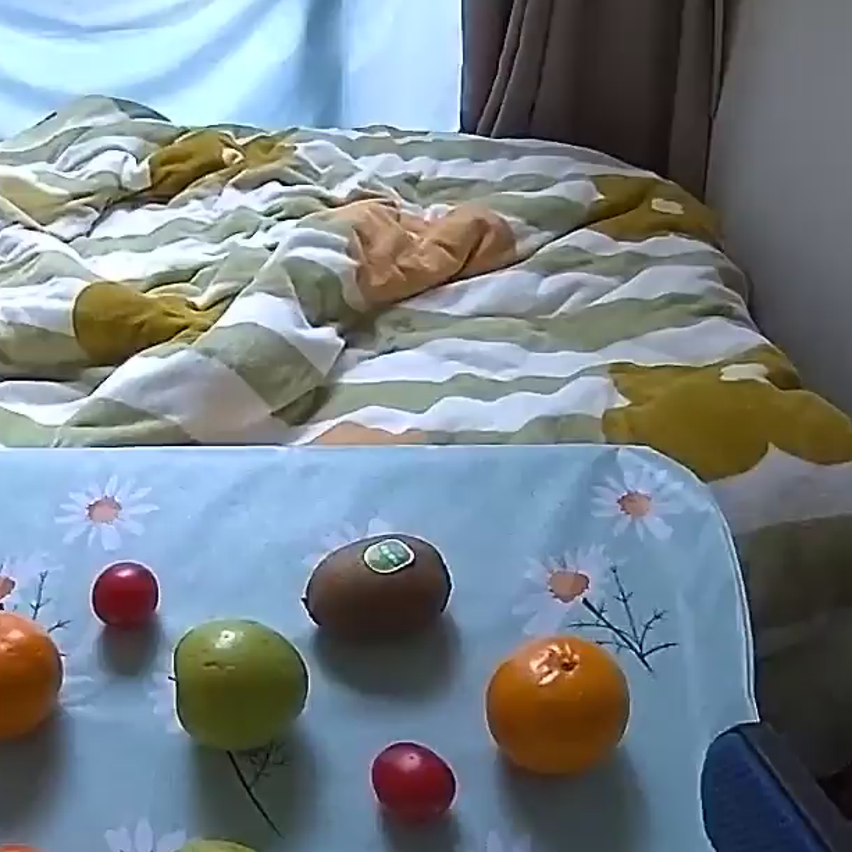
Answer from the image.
Is the kiwi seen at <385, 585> narrow enough to grasp if the fingers open to 3 inches?
A: No
B: Yes

B

What vertical direction in the picture is the small red fruit seen at <416, 787> from the kiwi, up or down?
A: down
B: up

A

